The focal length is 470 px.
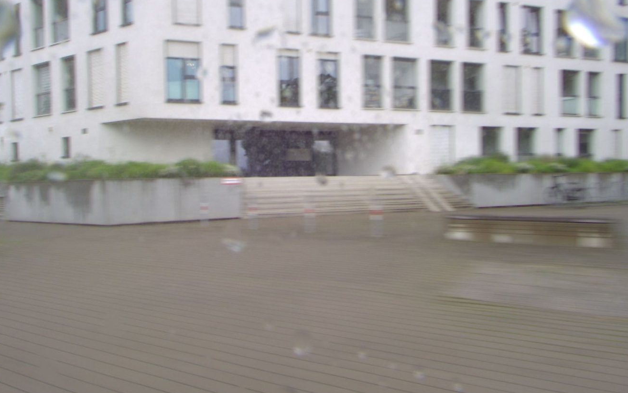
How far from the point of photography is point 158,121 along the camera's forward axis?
19.1 metres

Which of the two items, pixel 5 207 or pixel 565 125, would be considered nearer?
pixel 5 207

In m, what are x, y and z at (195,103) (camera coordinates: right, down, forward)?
(-4.64, -3.49, 17.96)

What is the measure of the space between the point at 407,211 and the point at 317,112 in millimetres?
5554

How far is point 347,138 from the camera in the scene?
80.7 ft

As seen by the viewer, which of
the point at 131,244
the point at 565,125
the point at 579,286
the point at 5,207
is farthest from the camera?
the point at 565,125

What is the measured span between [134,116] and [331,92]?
27.6 ft

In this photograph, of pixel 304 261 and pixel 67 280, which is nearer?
pixel 67 280

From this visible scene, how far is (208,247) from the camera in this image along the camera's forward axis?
9.86 meters

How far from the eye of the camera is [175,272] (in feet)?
24.6

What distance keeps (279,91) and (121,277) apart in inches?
528

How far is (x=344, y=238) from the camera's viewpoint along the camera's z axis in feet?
36.6

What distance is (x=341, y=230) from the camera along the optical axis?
41.3ft

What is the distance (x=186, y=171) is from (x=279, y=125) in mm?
7201

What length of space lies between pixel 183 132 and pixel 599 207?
17.1 m

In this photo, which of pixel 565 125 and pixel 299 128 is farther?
pixel 565 125

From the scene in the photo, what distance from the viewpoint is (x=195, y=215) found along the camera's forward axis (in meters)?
15.0

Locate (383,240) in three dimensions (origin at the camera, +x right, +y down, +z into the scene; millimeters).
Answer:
(1539, 938, 10664)

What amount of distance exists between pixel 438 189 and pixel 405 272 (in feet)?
43.1

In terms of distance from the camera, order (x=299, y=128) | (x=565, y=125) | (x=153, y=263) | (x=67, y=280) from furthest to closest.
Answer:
(x=565, y=125), (x=299, y=128), (x=153, y=263), (x=67, y=280)

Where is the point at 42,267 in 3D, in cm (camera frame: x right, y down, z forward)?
(-494, 124, 819)

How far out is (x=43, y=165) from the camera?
55.6 feet

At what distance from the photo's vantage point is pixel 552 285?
6551 millimetres
